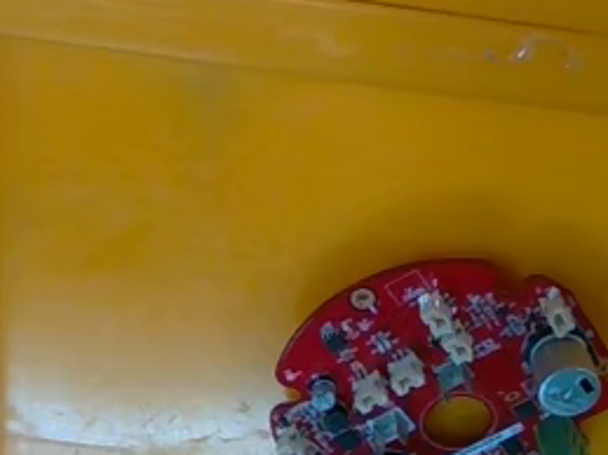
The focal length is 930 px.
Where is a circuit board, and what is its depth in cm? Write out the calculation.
Position in the image: (381, 364)
Opposite edges: (275, 445), (598, 337)
Size in the image = √((598 − 275)² + (445 − 337)²) = 341 px
Actual size ≈ 9.2 cm
Depth = focal length × actual size ÷ size in the image = 930 × 9.2 ÷ 341 = 25.1 cm
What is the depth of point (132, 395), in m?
0.262
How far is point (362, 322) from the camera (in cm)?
23.8
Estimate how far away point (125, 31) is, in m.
0.165
